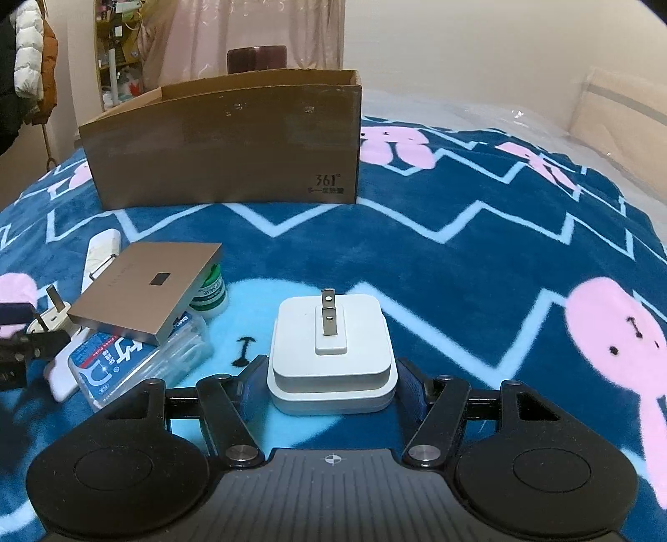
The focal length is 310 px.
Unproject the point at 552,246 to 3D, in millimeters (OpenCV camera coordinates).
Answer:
(225, -43, 260)

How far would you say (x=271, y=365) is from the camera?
126mm

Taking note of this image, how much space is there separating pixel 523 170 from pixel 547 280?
0.29 metres

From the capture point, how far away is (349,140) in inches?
10.64

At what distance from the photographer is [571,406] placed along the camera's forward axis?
13.6 cm

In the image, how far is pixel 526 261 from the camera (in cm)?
24.5

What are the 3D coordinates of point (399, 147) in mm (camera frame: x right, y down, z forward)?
(106, -225, 455)

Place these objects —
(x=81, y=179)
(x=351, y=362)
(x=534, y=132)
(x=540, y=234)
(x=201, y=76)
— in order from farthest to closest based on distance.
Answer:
(x=201, y=76)
(x=534, y=132)
(x=81, y=179)
(x=540, y=234)
(x=351, y=362)

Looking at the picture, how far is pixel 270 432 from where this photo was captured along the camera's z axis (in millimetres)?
135

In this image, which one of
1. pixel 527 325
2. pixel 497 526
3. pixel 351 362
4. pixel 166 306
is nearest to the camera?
pixel 497 526

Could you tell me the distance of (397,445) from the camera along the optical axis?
5.14 inches

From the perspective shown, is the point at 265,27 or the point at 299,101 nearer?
the point at 299,101

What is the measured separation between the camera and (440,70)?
1.05 metres

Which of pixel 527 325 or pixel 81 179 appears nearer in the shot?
pixel 527 325

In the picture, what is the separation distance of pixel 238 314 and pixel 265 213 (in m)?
0.14

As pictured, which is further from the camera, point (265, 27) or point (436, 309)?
point (265, 27)

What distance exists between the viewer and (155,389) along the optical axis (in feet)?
0.26

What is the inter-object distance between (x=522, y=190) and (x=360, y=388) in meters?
0.39

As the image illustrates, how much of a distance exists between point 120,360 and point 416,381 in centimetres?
14.6

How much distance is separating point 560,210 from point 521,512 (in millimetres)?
423

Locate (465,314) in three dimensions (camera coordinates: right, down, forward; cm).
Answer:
(9.0, 1.8, 19.9)

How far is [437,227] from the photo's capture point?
284 millimetres

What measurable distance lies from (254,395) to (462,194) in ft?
1.09
